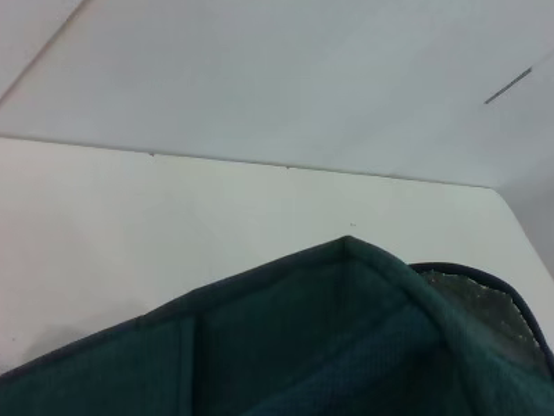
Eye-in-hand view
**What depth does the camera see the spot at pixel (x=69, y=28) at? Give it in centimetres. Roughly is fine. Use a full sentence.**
Seen from the camera, the spot at pixel (x=69, y=28) lies at a depth of 37 centimetres.

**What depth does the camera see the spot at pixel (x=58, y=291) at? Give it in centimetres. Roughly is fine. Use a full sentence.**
Seen from the camera, the spot at pixel (x=58, y=291) lies at a depth of 39 centimetres.

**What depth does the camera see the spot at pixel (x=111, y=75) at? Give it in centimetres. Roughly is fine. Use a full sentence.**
Seen from the camera, the spot at pixel (x=111, y=75) lies at a depth of 41 centimetres.

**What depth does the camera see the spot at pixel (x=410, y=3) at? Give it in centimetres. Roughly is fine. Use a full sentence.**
Seen from the camera, the spot at pixel (x=410, y=3) lies at a depth of 47 centimetres.

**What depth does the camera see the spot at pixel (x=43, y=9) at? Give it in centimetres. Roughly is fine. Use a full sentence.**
Seen from the camera, the spot at pixel (x=43, y=9) lies at a depth of 35 centimetres.

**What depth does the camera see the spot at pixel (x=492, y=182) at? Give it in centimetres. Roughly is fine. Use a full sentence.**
Seen from the camera, the spot at pixel (x=492, y=182) lies at a depth of 86 centimetres.

